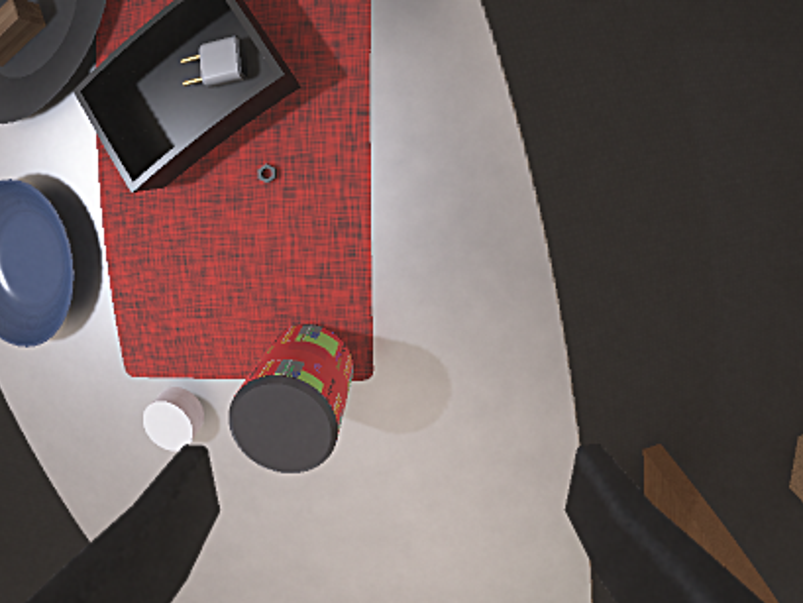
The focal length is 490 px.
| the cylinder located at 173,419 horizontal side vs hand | left |
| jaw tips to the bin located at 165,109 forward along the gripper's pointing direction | 11 in |
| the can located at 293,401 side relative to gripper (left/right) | left |
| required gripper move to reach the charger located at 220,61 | left by 5 in, up by 7 in, forward by 10 in |
